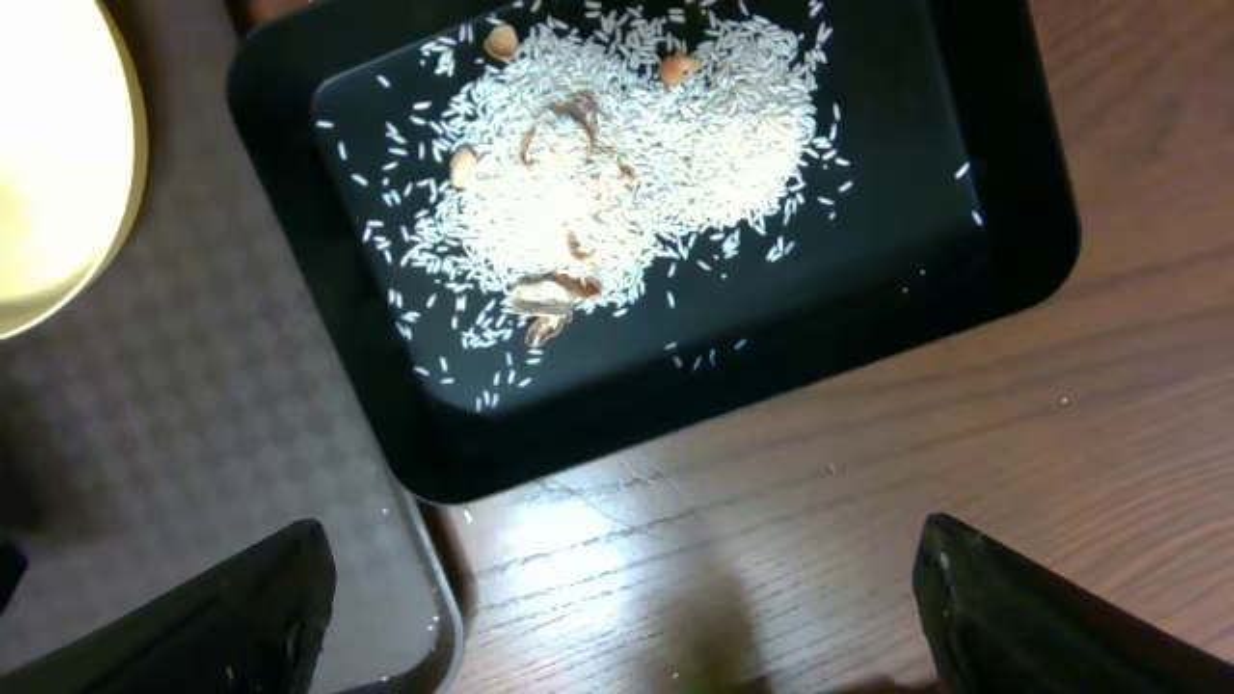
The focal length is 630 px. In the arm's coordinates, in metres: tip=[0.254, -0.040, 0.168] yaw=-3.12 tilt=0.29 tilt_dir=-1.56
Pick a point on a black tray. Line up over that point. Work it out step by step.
Black tray: at (897, 272)
Going straight down, the gripper lands at: (613, 367)
Offset right in the picture ~ 0.121 m
Offset up in the picture ~ 0.041 m
Picture right, in the arm's axes = (cos(yaw), sin(yaw)) = (cos(-3.12), sin(-3.12)) = (-1.000, -0.022)
Picture up, in the arm's axes = (-sin(yaw), cos(yaw)) = (0.022, -1.000)
Move = offset right * picture right + offset up * picture up = 0.121 * (-1.000, -0.022) + 0.041 * (0.022, -1.000) = (-0.120, -0.044) m
Target = tip + move = (0.254, -0.040) + (-0.120, -0.044) = (0.134, -0.084) m
Distance to move = sqrt((-0.120)**2 + (-0.044)**2) = 0.128 m
Lined up to begin with (within 0.02 m)? 0.128 >= 0.02, so no
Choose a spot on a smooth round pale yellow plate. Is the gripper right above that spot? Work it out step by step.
Smooth round pale yellow plate: at (74, 151)
Going straight down, the gripper lands at: (613, 367)
Offset right in the picture ~ -0.222 m
Offset up in the picture ~ 0.091 m
Picture right, in the arm's axes = (cos(yaw), sin(yaw)) = (cos(-3.12), sin(-3.12)) = (-1.000, -0.022)
Picture up, in the arm's axes = (-sin(yaw), cos(yaw)) = (0.022, -1.000)
Move = offset right * picture right + offset up * picture up = -0.222 * (-1.000, -0.022) + 0.091 * (0.022, -1.000) = (0.224, -0.086) m
Target = tip + move = (0.254, -0.040) + (0.224, -0.086) = (0.478, -0.126) m
Distance to move = sqrt(0.224**2 + (-0.086)**2) = 0.240 m
Lined up (within 0.02 m)? 0.240 >= 0.02, so no
